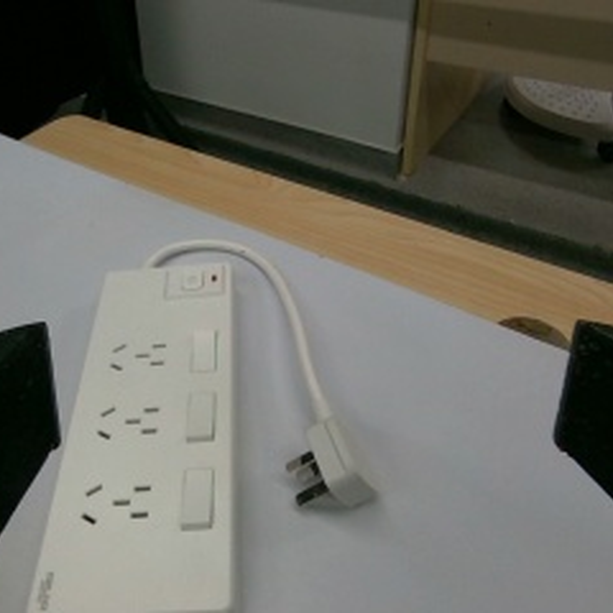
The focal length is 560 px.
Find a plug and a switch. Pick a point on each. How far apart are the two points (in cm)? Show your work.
Plug: pixel (330, 466), depth ≈ 25.2 cm
Switch: pixel (195, 514), depth ≈ 24.8 cm
Difference in the image plane ≈ 6.4 cm
Depth difference = 25.2 - 24.8 = 0.4 cm
Distance = sqrt(difference in the image plane^2 + depth difference^2) = sqrt(6.4^2 + 0.4^2) = 6.4 cm
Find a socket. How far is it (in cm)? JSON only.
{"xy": [139, 537], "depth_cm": 24.3}
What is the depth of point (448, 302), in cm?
38.9
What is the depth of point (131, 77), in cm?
147.4
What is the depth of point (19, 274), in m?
0.418
